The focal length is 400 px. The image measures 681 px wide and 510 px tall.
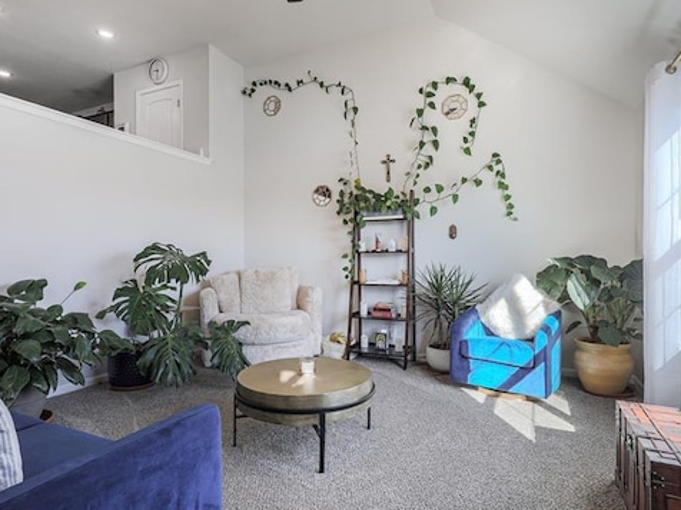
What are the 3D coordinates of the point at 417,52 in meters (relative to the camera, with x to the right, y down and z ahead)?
(0.80, -2.14, 4.26)

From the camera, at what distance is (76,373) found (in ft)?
7.90

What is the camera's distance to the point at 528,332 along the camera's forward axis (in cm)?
318

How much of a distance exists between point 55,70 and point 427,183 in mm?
4756

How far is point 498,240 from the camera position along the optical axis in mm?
3907

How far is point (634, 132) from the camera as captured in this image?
11.5 ft

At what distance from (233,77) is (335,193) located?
1951 millimetres

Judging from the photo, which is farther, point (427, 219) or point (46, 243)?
point (427, 219)

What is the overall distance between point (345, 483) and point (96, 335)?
2001 mm

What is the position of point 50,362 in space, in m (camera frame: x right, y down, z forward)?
(-1.77, 0.66, 2.36)

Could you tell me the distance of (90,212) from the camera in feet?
10.8

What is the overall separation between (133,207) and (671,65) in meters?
4.07

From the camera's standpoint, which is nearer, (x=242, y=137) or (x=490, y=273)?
(x=490, y=273)

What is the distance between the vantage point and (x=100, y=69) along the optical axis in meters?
4.89

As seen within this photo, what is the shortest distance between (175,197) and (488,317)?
3242 millimetres

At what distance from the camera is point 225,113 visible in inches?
187

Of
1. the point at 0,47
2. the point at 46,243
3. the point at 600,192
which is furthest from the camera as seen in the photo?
the point at 0,47

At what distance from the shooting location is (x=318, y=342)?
4.03 m

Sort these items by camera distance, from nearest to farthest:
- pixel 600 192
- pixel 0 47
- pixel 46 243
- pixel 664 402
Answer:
pixel 664 402 → pixel 46 243 → pixel 600 192 → pixel 0 47

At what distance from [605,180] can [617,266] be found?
2.64 ft

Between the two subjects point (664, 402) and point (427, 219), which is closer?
point (664, 402)

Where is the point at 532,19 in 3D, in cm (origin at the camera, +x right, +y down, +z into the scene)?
(152, -186, 322)

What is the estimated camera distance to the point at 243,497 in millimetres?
1746
